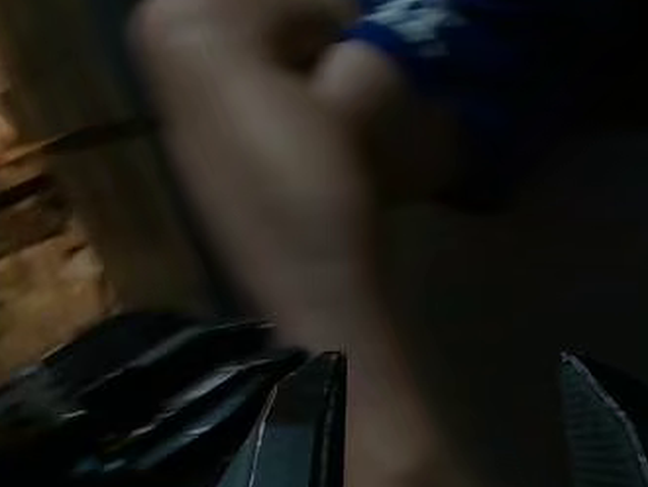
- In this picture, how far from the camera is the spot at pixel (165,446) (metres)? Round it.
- 0.21 metres
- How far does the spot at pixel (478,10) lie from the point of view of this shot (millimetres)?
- 697 millimetres
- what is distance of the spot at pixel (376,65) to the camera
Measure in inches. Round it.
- 26 inches
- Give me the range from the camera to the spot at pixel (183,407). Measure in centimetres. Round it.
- 21 centimetres
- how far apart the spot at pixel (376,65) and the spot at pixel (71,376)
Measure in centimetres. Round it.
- 48 centimetres
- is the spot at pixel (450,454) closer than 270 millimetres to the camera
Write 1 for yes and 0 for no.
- 0
